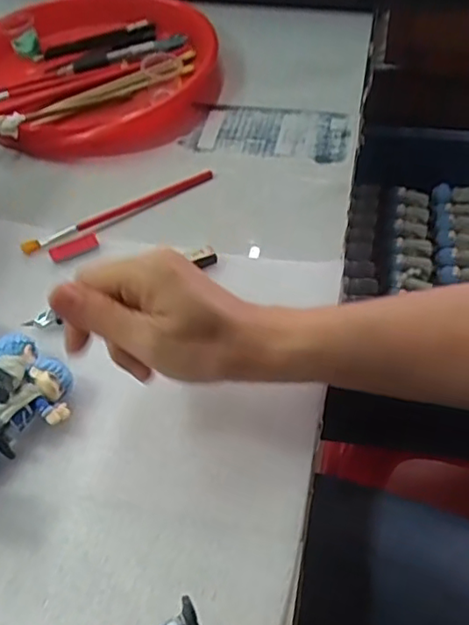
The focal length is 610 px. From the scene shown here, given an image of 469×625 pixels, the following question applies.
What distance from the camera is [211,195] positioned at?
506 mm

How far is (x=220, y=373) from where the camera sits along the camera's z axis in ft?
1.001

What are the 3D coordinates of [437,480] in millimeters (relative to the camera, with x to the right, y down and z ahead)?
(279, 232, 836)

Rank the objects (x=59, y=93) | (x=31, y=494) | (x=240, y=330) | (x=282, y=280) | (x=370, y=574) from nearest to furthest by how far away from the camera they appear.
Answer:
1. (x=240, y=330)
2. (x=31, y=494)
3. (x=282, y=280)
4. (x=370, y=574)
5. (x=59, y=93)

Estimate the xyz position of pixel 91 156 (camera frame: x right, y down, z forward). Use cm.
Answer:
(-13.1, -14.3, 56.1)

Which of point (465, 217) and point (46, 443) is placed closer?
point (46, 443)

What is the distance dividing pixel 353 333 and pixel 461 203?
0.580 m

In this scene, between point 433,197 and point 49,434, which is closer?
point 49,434

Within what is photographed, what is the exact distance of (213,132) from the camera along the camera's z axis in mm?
563

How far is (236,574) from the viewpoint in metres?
0.305

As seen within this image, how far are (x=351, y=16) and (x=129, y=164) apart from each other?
0.364 m

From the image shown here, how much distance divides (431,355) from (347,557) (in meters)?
0.261

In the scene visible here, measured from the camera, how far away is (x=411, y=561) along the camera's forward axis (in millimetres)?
502

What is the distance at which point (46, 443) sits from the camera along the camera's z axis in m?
0.359

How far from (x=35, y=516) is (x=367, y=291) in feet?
1.642

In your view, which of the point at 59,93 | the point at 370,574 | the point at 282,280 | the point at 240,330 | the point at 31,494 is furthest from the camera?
the point at 59,93

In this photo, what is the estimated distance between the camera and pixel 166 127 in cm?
58.9

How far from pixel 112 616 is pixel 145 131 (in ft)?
1.401

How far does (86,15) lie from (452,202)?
0.518 m

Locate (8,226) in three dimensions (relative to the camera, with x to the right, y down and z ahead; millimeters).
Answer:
(-184, -70, 493)

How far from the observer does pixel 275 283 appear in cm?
45.8

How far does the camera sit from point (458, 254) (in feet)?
2.481

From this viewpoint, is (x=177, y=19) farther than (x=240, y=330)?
Yes
